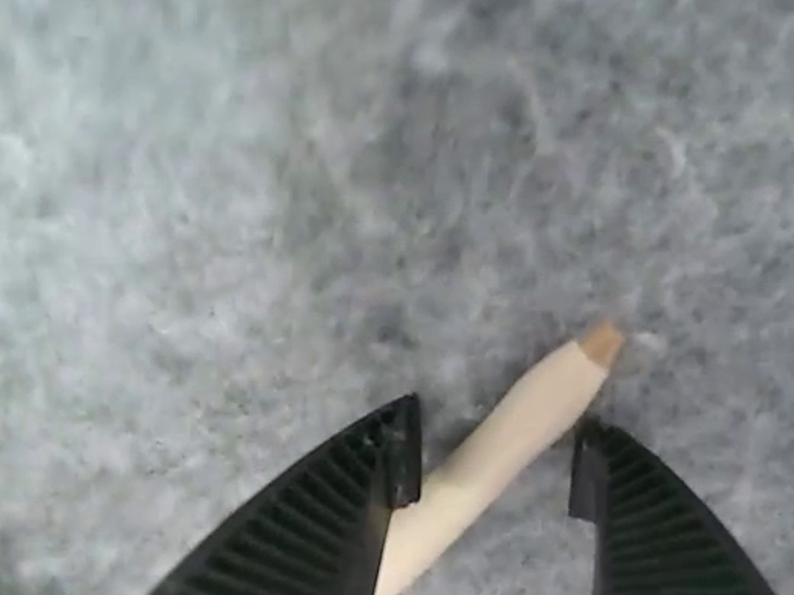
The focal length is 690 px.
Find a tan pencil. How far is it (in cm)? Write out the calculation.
Location: (550, 397)
Endpoints: (464, 442), (507, 486)
Apparent size = √((507 - 464)² + (486 - 442)²) = 62 px
Actual size ≈ 1.0 cm
Distance = focal length · actual size / apparent size = 690 · 1.0 / 62 = 11.1 cm
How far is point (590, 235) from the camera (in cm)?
10.6
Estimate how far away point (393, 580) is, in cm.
12.0
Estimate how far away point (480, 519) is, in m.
0.129
